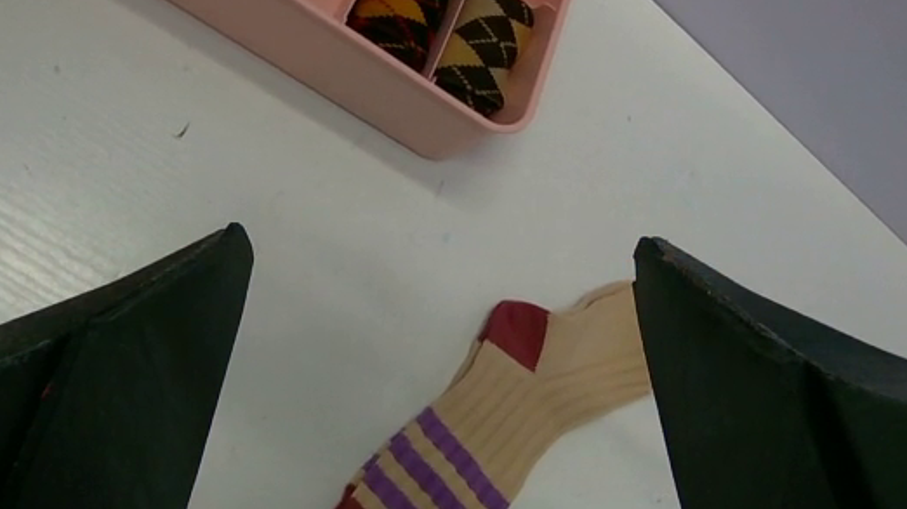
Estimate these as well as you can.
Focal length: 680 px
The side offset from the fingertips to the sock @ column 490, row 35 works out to 0.018 m right.
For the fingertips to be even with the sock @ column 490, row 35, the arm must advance 0.252 m.
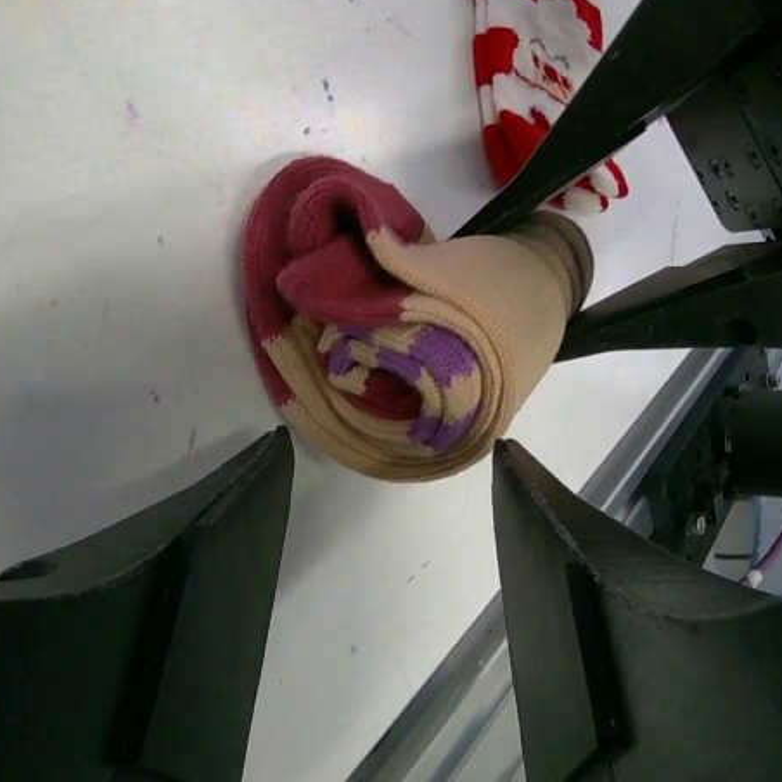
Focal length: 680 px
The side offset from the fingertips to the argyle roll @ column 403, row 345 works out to 0.003 m right.
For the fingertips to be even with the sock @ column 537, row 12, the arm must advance 0.197 m.
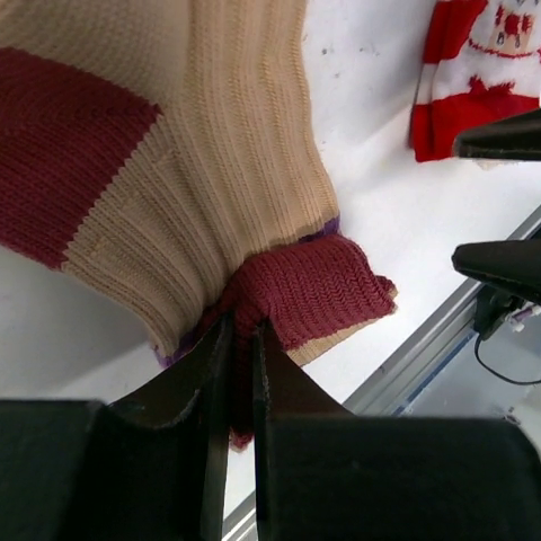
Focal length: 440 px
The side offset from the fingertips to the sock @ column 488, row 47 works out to 0.092 m right.
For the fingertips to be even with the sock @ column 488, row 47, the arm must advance 0.095 m.
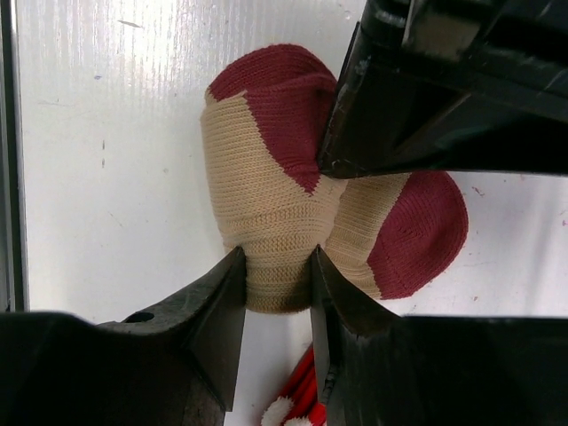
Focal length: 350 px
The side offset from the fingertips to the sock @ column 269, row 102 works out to 0.002 m left.
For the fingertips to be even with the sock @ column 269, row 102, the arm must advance 0.021 m.
